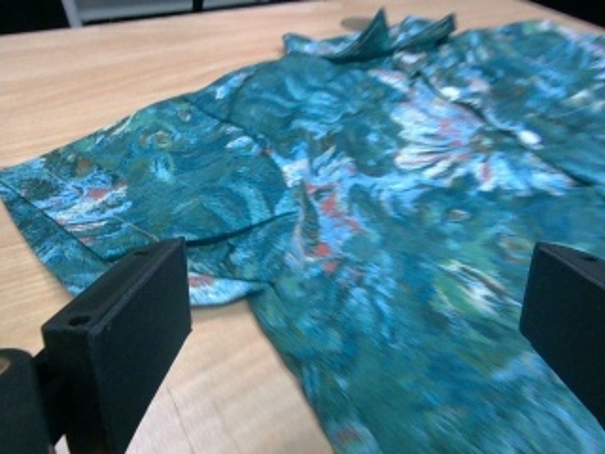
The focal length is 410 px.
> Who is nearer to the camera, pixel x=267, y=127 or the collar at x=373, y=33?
pixel x=267, y=127
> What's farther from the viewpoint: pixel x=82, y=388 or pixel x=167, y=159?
pixel x=167, y=159
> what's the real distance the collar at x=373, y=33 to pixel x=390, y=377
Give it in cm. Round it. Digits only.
26
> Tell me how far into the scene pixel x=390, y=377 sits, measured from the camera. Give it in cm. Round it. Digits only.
14
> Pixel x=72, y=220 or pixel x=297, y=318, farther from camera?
pixel x=72, y=220
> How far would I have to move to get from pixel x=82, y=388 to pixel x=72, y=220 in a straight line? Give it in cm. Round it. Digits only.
15
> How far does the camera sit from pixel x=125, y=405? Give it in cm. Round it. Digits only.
7
